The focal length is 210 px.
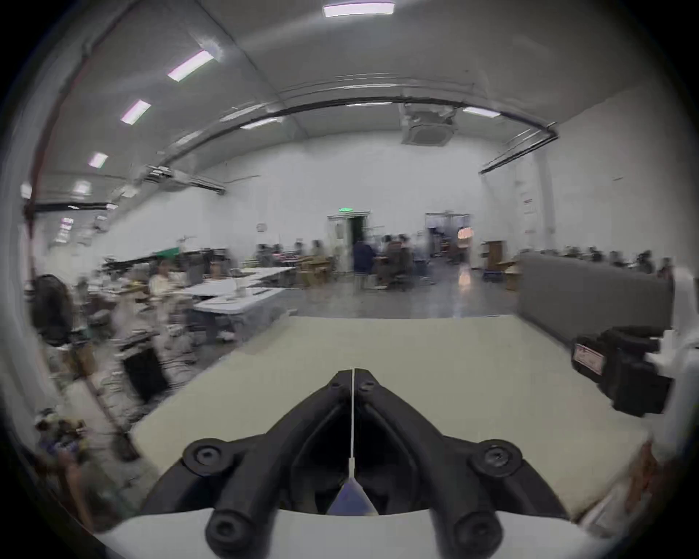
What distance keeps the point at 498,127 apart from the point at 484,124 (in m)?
0.640

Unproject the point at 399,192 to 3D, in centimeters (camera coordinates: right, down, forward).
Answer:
(166.5, -295.2, 647.2)

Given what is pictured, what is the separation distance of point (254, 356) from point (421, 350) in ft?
3.098

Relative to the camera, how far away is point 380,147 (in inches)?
246.23

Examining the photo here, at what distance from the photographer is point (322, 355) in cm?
108.5

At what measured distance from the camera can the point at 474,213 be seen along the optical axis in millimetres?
6144

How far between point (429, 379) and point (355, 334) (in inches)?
24.35

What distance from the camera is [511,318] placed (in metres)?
1.230

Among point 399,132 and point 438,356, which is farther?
point 399,132

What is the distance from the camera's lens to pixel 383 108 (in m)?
4.827

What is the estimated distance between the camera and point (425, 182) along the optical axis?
628.7 centimetres

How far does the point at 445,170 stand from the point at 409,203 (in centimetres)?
186.9

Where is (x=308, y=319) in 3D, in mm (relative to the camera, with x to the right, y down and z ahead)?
(-339, 325, 1676)

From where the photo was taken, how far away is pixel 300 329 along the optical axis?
146.2 cm

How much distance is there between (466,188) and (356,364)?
7423 millimetres

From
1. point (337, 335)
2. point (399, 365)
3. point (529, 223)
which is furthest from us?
point (529, 223)

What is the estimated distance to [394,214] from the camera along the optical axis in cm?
661.7

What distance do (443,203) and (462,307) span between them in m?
4.675

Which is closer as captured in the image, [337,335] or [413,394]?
[413,394]

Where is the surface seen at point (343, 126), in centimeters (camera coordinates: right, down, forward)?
(-21.4, -523.6, 580.6)

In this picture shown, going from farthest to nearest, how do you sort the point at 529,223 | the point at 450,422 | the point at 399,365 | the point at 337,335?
the point at 529,223 → the point at 337,335 → the point at 399,365 → the point at 450,422

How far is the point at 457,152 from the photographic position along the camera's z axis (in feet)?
19.158

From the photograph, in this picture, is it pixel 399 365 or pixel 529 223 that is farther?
pixel 529 223
